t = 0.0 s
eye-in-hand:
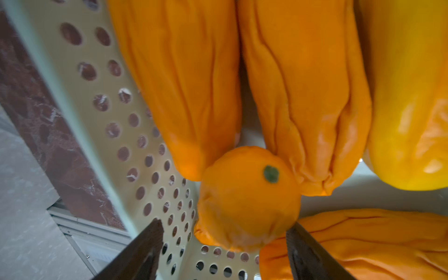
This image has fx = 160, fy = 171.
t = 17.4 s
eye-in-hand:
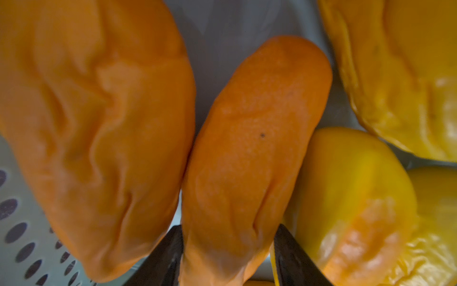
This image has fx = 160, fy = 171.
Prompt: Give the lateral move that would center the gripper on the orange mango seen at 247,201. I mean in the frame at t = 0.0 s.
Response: Right: 0.011 meters

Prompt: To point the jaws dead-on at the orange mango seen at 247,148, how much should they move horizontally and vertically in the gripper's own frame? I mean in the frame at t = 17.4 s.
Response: Right: 0.007 meters, up: 0.060 meters

